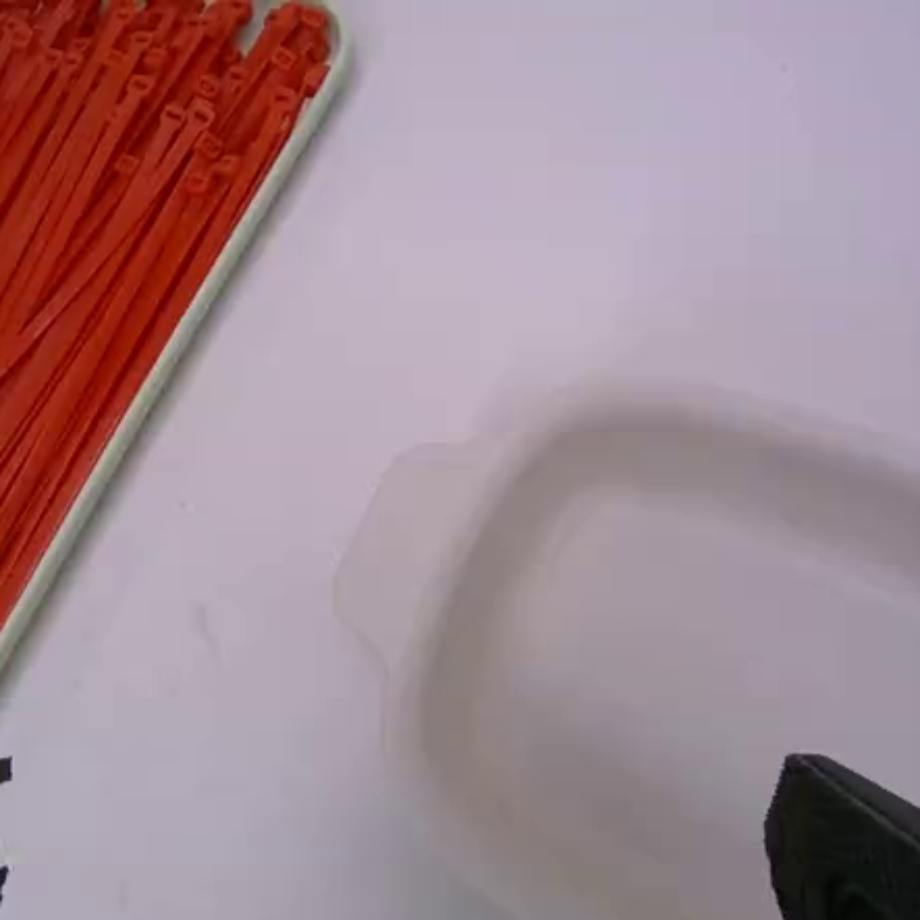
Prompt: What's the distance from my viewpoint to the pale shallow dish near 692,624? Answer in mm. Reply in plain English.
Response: Around 241 mm.

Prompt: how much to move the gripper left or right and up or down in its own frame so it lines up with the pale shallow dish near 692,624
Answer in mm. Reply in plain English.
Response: It's 90 mm right and 63 mm down.

